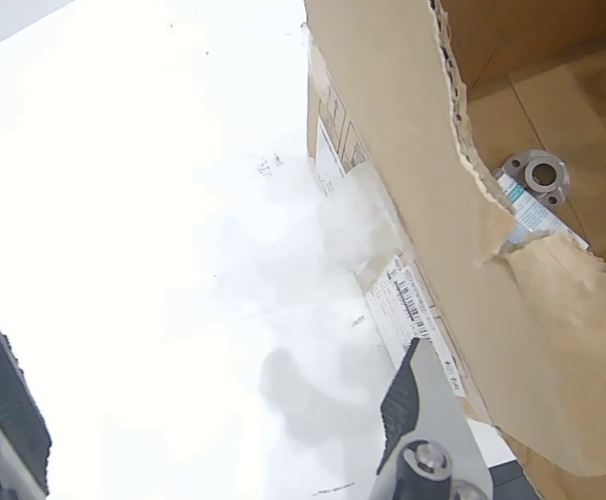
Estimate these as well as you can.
- I'm trying to tell which is farther from the camera, the spot at column 473, row 102 or the spot at column 532, row 434.
- The spot at column 473, row 102
- distance from the spot at column 473, row 102 to the spot at column 64, row 334?
- ~43.5 cm
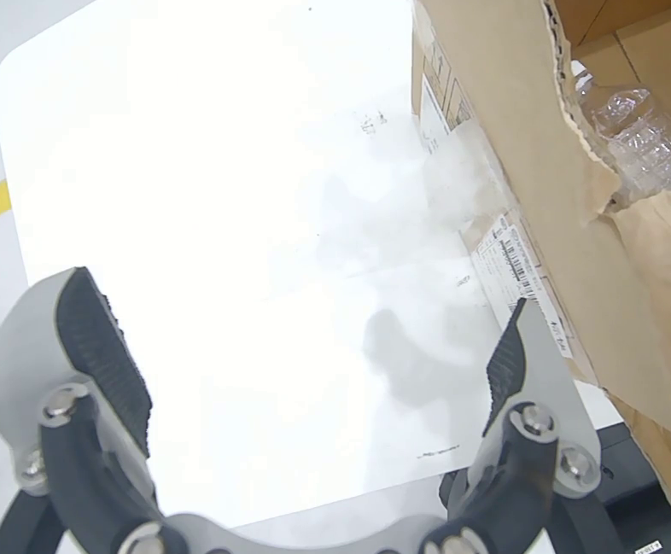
- I'm trying to tell which is farther from the camera, the spot at column 398, row 463 or the spot at column 46, row 11.
- The spot at column 46, row 11
- distance from the spot at column 10, row 341 to the spot at column 46, row 11?
- ~163.3 cm
